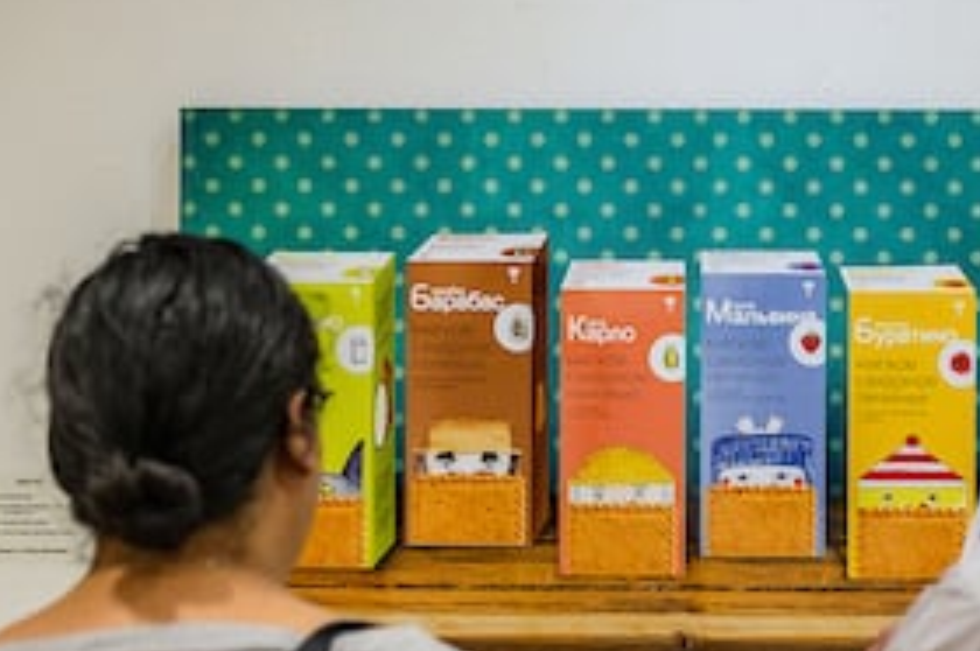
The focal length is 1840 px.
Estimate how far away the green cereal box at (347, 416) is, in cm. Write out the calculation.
Edge pixels: (333, 252), (333, 570)
True span ≈ 38.8 cm
Apparent span = 570 - 252 = 318 px
Distance = focal length · true span / apparent span = 1840 · 38.8 / 318 = 224.5 cm
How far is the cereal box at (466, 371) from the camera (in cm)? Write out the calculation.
Edge pixels: (476, 234), (476, 547)
True span ≈ 38.6 cm
Apparent span = 547 - 234 = 313 px
Distance = focal length · true span / apparent span = 1840 · 38.6 / 313 = 226.9 cm
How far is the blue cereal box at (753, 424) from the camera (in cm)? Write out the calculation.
Edge pixels: (762, 249), (760, 560)
True span ≈ 37.9 cm
Apparent span = √((762 - 760)² + (560 - 249)²) = 311 px
Distance = focal length · true span / apparent span = 1840 · 37.9 / 311 = 224.2 cm
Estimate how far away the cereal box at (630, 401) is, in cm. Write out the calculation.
Edge pixels: (622, 260), (622, 579)
True span ≈ 38.8 cm
Apparent span = 579 - 260 = 319 px
Distance = focal length · true span / apparent span = 1840 · 38.8 / 319 = 223.8 cm
